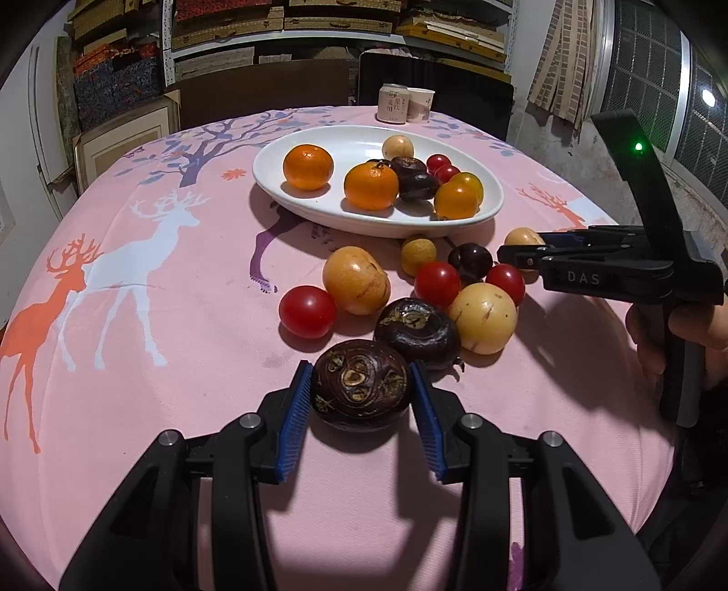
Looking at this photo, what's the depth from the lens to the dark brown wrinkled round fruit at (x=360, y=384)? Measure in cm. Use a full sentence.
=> The dark brown wrinkled round fruit at (x=360, y=384) lies at roughly 10.3 cm from the camera.
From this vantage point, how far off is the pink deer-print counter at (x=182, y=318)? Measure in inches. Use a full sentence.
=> The pink deer-print counter at (x=182, y=318) appears at a camera distance of 6.0 in.
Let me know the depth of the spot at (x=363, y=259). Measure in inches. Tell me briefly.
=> The spot at (x=363, y=259) is at a depth of 6.0 in.
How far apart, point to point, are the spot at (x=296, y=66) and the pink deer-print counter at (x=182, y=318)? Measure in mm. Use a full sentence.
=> The segment joining the spot at (x=296, y=66) and the pink deer-print counter at (x=182, y=318) has a length of 1387 mm.
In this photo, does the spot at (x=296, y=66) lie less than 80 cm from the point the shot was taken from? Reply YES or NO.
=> NO
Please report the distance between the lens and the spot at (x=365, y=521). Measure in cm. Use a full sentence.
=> The spot at (x=365, y=521) appears at a camera distance of 9.2 cm.
